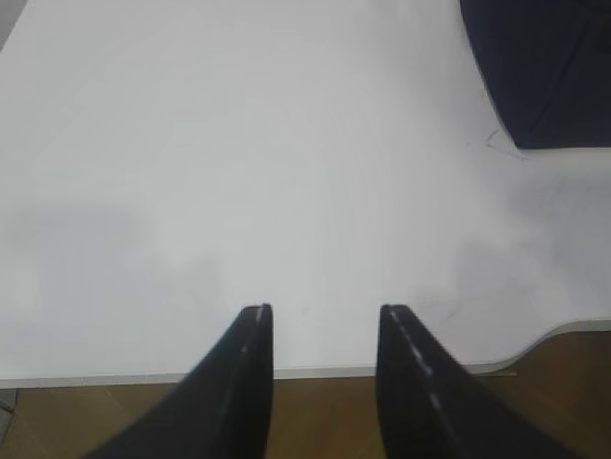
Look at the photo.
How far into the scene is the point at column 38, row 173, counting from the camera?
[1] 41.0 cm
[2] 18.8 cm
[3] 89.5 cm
[1]
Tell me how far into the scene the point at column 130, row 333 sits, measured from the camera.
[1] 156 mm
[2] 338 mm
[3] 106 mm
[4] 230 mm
[2]
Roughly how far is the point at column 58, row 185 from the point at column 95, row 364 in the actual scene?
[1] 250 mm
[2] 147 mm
[2]
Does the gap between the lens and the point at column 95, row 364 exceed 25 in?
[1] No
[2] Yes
[1]
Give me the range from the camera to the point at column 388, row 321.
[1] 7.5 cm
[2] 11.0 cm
[2]
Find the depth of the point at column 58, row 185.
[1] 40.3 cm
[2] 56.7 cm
[1]
